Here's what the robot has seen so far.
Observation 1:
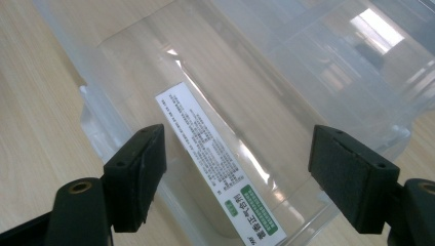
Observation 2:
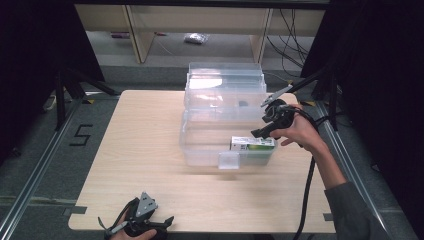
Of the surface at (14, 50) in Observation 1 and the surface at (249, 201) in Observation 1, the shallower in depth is the surface at (249, 201) in Observation 1.
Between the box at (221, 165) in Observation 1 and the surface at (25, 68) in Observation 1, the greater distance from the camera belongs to the surface at (25, 68) in Observation 1.
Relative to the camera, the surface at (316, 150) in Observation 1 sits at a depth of 101 mm.
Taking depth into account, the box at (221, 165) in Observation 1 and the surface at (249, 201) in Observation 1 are 32 mm apart.
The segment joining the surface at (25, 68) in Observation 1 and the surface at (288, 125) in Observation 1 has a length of 349 mm.
